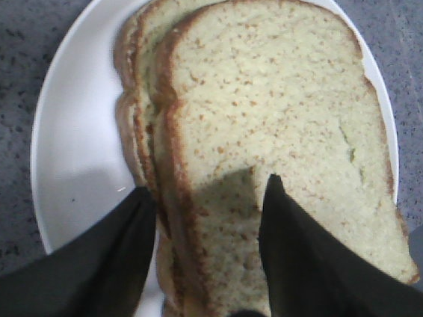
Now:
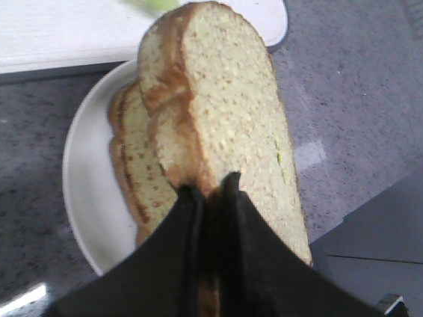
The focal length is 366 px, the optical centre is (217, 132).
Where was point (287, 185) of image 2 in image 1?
moved
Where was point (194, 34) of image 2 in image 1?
moved
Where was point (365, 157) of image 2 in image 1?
out of view
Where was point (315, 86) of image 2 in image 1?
[418, 16]
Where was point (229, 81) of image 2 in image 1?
moved
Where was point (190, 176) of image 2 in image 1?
moved
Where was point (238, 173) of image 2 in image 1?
moved
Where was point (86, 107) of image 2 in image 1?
[73, 40]
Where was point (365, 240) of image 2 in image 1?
hidden
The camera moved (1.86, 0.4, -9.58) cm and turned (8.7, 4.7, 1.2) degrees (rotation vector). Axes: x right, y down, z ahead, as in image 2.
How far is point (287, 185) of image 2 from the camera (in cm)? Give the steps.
Same point in image 1: it moved, so can't triangulate
Depth ≈ 16.2 cm
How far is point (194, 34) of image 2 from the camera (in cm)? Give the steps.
Same point in image 1: it moved, so can't triangulate
Depth ≈ 13.0 cm
